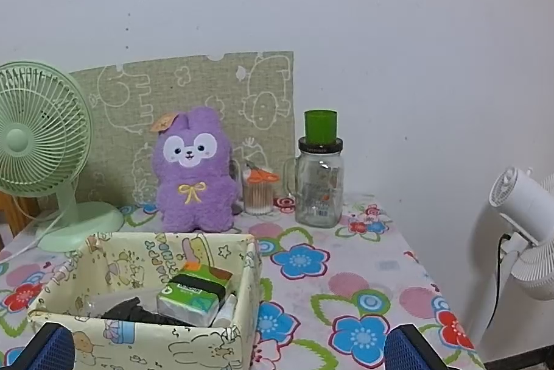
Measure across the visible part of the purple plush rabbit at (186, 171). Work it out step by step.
Physical size ≈ 12.2 cm
Endpoints: (157, 175), (229, 166)
Size in the image = √((229 - 157)² + (175 - 166)²) = 73 px
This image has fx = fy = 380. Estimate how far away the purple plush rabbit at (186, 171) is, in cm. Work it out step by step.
Distance from the camera = focal length · physical size / size in the image = 380 · 12.2 / 73 = 63.5 cm
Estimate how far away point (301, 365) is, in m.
0.350
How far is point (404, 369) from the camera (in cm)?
9.2
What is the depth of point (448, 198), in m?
0.721
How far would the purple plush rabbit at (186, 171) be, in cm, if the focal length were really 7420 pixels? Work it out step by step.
Distance from the camera = focal length · physical size / size in the image = 7420 · 12.2 / 73 = 1240.1 cm
